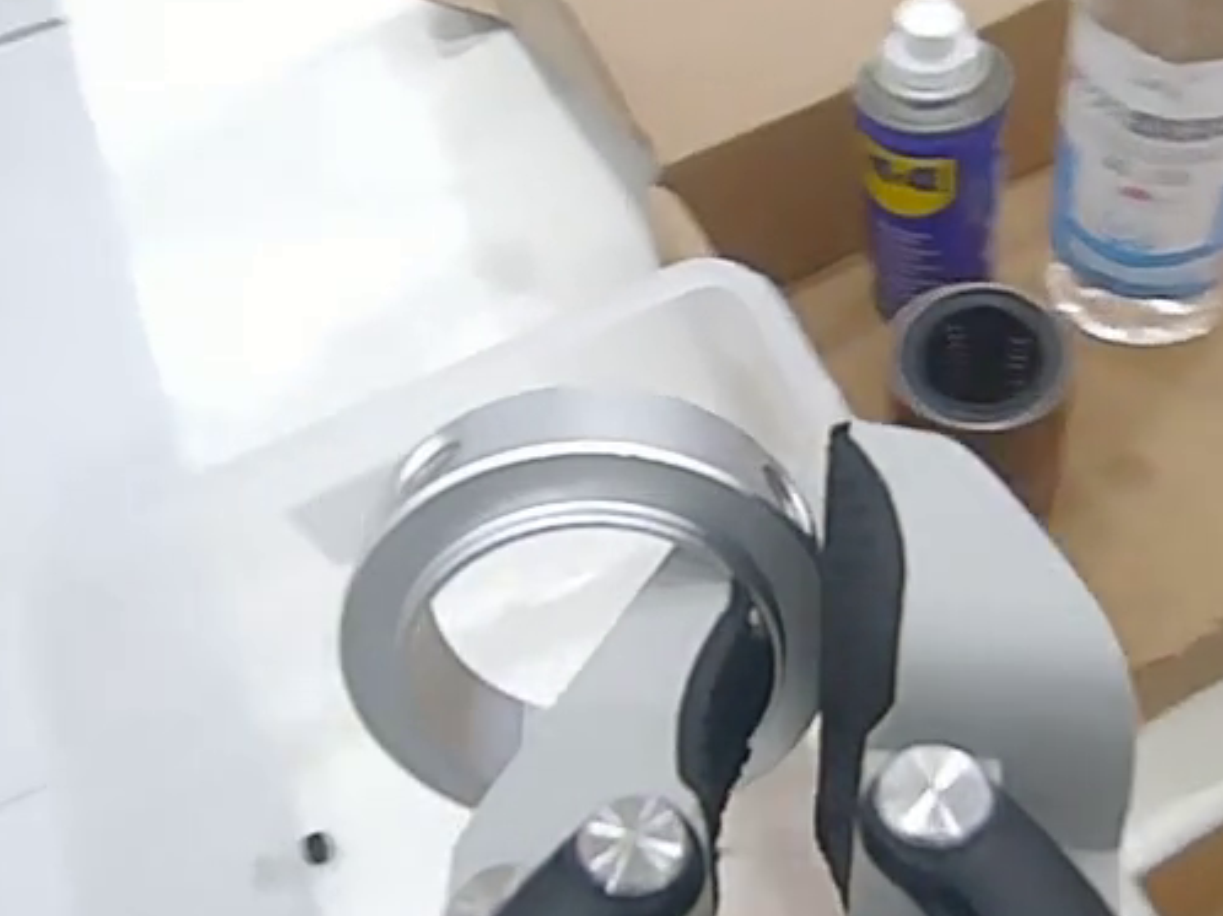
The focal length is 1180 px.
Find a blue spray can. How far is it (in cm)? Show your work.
Position in the image: (929, 92)
Opposite edges: (863, 157), (1000, 157)
Apparent size = 1000 − 863 = 137 px
Actual size ≈ 4.0 cm
Distance = focal length × actual size ÷ apparent size = 1180 × 4.0 ÷ 137 = 34.5 cm
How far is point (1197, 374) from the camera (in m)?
0.39
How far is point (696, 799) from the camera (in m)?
0.09
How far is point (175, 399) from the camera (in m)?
0.44
